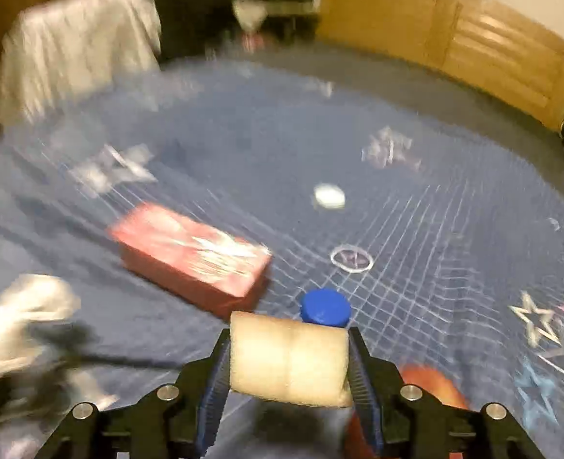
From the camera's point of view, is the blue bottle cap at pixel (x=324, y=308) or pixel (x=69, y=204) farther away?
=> pixel (x=69, y=204)
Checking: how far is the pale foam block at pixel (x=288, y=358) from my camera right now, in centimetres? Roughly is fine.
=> 10 cm
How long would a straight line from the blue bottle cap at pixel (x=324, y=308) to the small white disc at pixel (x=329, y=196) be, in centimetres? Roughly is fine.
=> 16 cm
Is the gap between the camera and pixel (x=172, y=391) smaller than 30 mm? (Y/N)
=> N
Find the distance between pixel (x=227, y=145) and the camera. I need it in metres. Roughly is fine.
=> 0.44 m
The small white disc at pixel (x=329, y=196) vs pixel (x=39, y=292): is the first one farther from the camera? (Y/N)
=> Y
